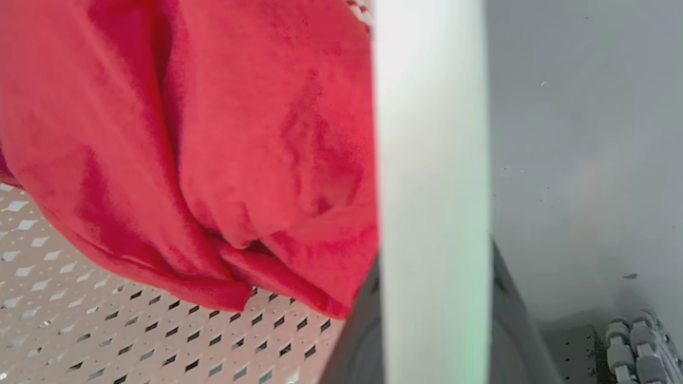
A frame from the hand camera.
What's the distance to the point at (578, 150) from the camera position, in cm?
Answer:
It's about 39.9 centimeters away.
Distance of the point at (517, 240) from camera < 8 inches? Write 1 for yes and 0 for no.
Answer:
0
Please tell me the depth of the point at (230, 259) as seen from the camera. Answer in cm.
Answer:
I'd estimate 22.7 centimeters.
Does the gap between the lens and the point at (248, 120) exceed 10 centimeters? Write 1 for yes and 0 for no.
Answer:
1
